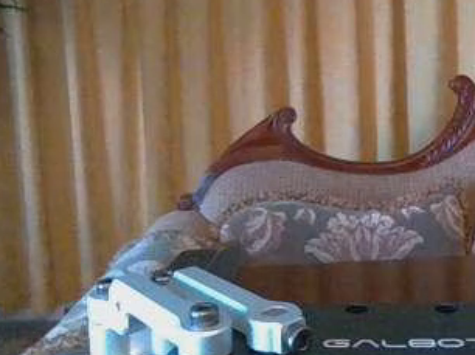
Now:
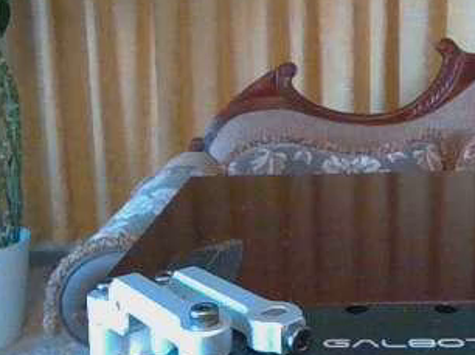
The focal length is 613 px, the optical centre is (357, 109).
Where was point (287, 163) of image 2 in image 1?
[288, 223]
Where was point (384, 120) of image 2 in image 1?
[395, 168]
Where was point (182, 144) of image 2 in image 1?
[173, 201]
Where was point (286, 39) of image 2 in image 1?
[284, 81]
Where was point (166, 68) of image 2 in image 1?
[155, 116]
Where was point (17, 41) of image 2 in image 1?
out of view
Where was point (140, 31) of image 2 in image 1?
[125, 76]
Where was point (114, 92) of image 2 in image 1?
[97, 143]
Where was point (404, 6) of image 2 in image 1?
[411, 42]
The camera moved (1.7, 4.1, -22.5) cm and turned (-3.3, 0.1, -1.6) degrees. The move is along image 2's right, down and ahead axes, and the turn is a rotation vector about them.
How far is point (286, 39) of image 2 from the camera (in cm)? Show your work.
Same point in image 1: (284, 81)
Lens distortion: small
Corrected for the turn = (284, 81) rotated by (3.3, -0.1, 1.6) degrees = (284, 43)
Parallax in y = 43 − 39 = 4 px, too small to triangulate
Depth ≈ 263.2 cm
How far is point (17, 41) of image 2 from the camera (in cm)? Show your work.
Same point in image 1: out of view, so can't triangulate
Depth ≈ 255.2 cm
